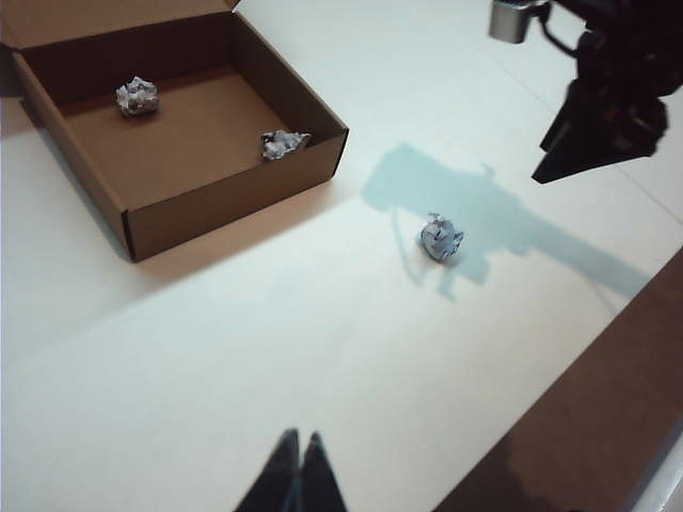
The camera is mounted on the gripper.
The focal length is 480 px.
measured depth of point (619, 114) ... 29.6 centimeters
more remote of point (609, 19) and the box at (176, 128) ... the box at (176, 128)
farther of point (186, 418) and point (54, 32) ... point (54, 32)
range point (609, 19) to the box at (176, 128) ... 37.0 centimeters
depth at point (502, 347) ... 42.6 centimeters
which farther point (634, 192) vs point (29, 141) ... point (634, 192)
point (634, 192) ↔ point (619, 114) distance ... 35.4 centimeters
